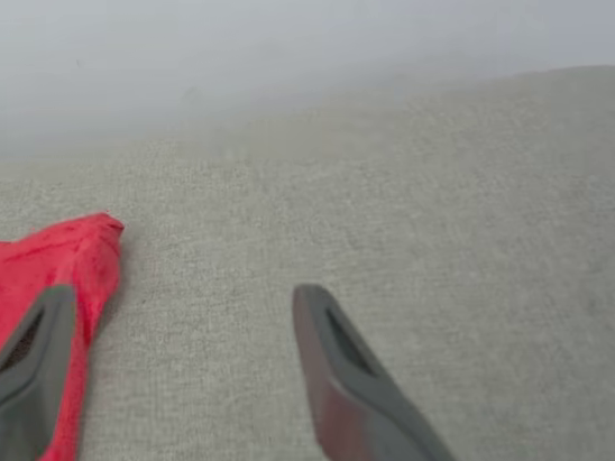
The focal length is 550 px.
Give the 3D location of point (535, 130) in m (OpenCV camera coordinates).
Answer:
(0.117, -0.052, 0.328)

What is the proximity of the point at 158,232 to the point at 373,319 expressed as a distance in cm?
11.1

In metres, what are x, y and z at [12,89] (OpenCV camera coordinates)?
(-0.257, -0.128, 0.448)

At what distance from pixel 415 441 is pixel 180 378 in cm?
15.4

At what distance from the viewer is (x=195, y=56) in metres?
0.465

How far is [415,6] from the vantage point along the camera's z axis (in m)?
0.475

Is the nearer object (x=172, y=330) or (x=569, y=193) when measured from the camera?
(x=172, y=330)

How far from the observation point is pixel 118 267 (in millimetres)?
244

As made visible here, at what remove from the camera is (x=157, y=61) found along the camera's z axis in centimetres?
46.0

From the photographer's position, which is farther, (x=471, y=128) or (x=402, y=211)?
(x=471, y=128)

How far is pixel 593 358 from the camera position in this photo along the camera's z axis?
0.230m

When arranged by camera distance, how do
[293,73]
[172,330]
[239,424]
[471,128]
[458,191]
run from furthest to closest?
[293,73]
[471,128]
[458,191]
[172,330]
[239,424]

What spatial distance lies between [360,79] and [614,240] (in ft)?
0.970

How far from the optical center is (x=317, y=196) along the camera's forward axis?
0.285 m

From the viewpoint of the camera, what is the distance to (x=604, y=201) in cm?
28.8

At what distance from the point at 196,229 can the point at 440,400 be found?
13.2cm

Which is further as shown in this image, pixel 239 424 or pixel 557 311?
pixel 557 311

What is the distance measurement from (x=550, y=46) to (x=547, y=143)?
0.253 meters

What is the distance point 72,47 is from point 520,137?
33.7 cm

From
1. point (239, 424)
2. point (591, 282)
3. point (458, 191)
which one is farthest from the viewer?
point (458, 191)

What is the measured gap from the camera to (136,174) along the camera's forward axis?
303 millimetres

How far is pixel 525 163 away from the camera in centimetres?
30.6

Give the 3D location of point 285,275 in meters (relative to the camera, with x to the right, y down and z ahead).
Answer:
(-0.010, 0.020, 0.249)
